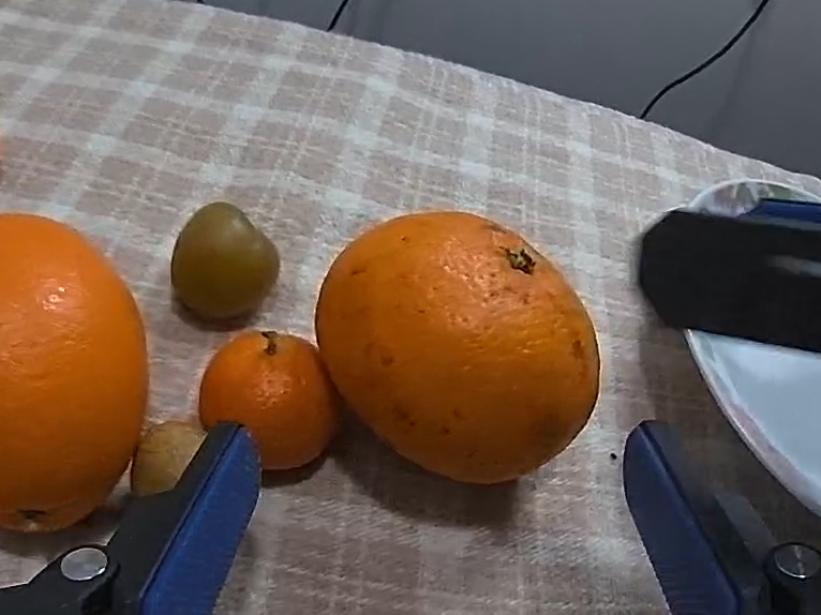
Is the brown fruit at [221, 259] too wide for the robot's fingers, which open to 5.1 centimetres? Yes or no? -> No
relative to the camera, is the smooth orange at [18, 338] farther or closer than the brown fruit at [221, 259]? -> Closer
Say right or left: which way should the smooth orange at [18, 338] move to be centred horizontally in this photo? -> Right
quick one: does the smooth orange at [18, 338] move right or left to get to the brown fruit at [221, 259]? -> Right
